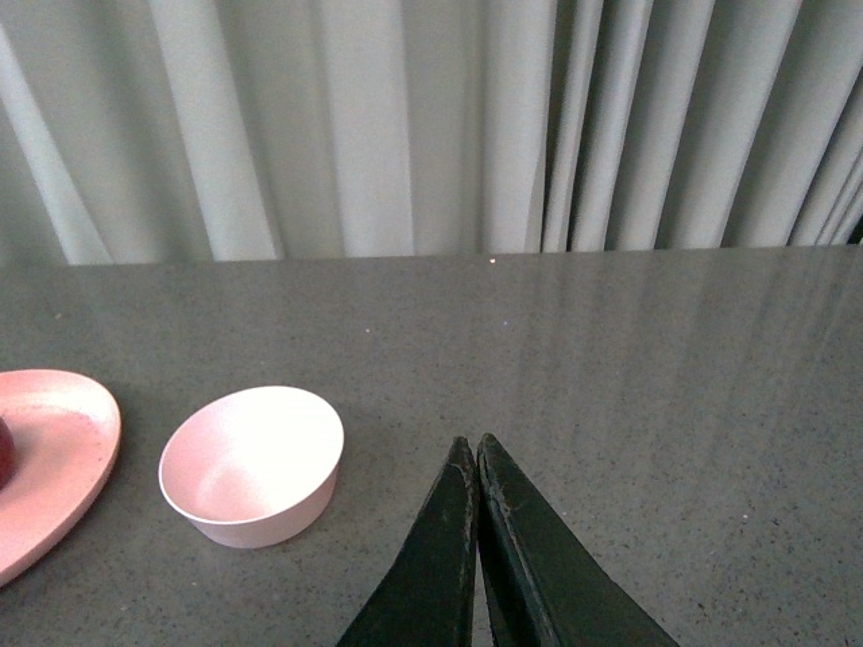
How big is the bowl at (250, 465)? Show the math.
Actual size ≈ 12.2 cm
Edge pixels: (198, 529), (315, 395)
Size in pixels = √((315 − 198)² + (529 − 395)²) = 178 px
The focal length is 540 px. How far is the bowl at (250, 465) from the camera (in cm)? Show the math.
Distance = focal length × actual size ÷ size in pixels = 540 × 12.2 ÷ 178 = 37.0 cm
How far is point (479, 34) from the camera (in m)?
0.576
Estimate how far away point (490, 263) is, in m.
0.707
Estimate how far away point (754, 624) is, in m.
0.305
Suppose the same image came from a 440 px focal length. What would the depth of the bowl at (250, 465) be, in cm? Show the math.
Distance = focal length × actual size ÷ size in pixels = 440 × 12.2 ÷ 178 = 30.2 cm
